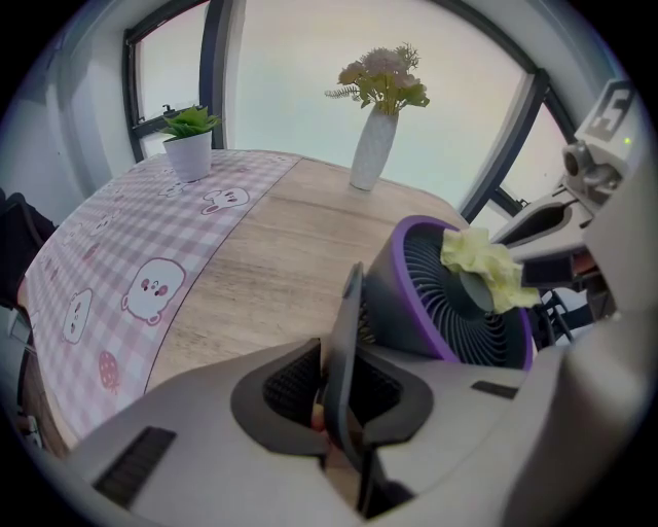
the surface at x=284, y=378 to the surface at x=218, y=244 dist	17.1 centimeters
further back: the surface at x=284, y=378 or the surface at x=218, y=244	the surface at x=218, y=244
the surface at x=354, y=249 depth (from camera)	20.9 centimeters
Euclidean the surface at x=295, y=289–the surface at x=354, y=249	9.9 centimeters
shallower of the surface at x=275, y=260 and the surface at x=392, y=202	the surface at x=275, y=260
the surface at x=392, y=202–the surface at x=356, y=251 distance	22.7 centimeters
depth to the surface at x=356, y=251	20.7 centimeters
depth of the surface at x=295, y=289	15.3 centimeters
